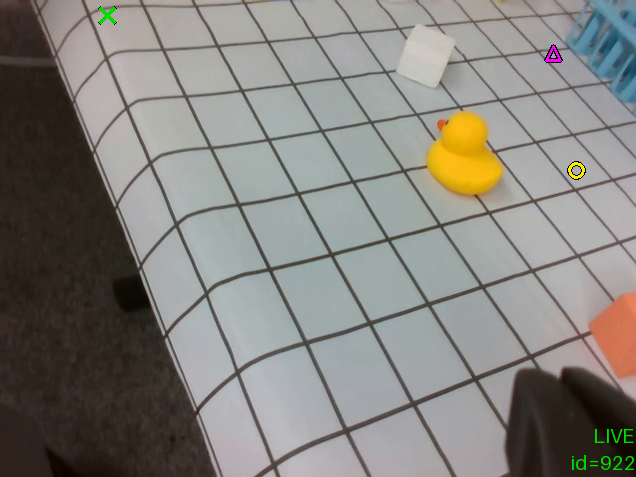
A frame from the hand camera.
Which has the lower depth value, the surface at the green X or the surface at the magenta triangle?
surface at the green X
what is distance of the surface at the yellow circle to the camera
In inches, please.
17.6
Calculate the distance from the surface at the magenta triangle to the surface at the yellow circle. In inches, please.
5.8
